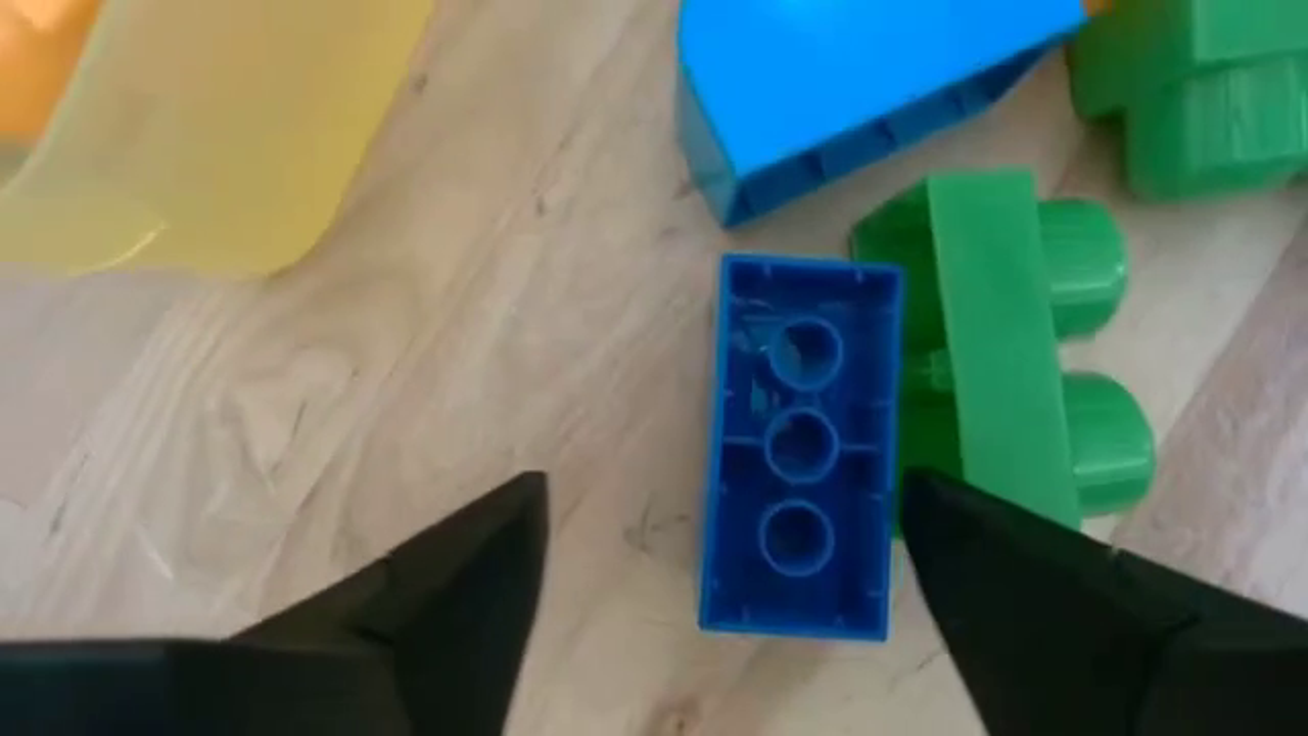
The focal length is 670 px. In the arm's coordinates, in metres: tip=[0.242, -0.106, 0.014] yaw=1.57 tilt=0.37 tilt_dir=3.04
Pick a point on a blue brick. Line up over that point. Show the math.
Blue brick: at (810, 313)
Where the gripper would land: (716, 486)
Offset right in the image: about 0.016 m
Offset up in the image: about 0.029 m
Image right, in the arm's axes = (cos(yaw), sin(yaw)) = (cos(1.57), sin(1.57)) = (0.001, 1.000)
Image up, in the arm's axes = (-sin(yaw), cos(yaw)) = (-1.000, 0.001)
Move = offset right * image right + offset up * image up = 0.016 * (0.001, 1.000) + 0.029 * (-1.000, 0.001) = (-0.029, 0.016) m
Goal = tip + move = (0.242, -0.106) + (-0.029, 0.016) = (0.213, -0.090) m
Length of the move = sqrt((-0.029)^2 + 0.016^2) = 0.033 m
Lined up before moving (within 0.02 m)? 0.033 >= 0.02, so no
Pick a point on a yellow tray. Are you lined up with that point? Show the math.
Yellow tray: at (184, 172)
Where the gripper would land: (716, 486)
Offset right in the image: about -0.076 m
Offset up in the image: about 0.047 m
Image right, in the arm's axes = (cos(yaw), sin(yaw)) = (cos(1.57), sin(1.57)) = (0.001, 1.000)
Image up, in the arm's axes = (-sin(yaw), cos(yaw)) = (-1.000, 0.001)
Move = offset right * image right + offset up * image up = -0.076 * (0.001, 1.000) + 0.047 * (-1.000, 0.001) = (-0.047, -0.076) m
Goal = tip + move = (0.242, -0.106) + (-0.047, -0.076) = (0.195, -0.182) m
Length of the move = sqrt((-0.047)^2 + (-0.076)^2) = 0.089 m
Lined up (within 0.02 m)? 0.089 >= 0.02, so no
